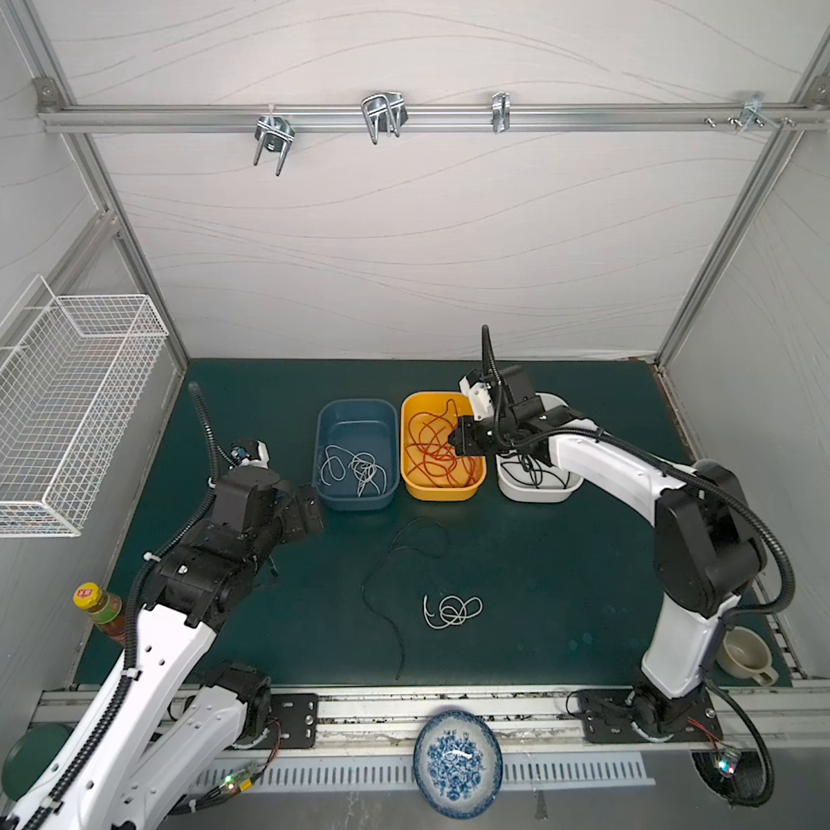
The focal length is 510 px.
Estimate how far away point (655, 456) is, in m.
0.58
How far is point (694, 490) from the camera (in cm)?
53.3
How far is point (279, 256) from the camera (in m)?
1.04
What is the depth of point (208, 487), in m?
0.55
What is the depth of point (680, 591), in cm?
51.5
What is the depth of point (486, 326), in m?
0.77
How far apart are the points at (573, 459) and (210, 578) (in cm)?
44.0
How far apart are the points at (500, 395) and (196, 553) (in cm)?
44.8
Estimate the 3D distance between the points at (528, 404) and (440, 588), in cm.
37.0
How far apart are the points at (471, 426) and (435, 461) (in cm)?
23.7
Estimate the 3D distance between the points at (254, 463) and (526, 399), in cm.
39.1
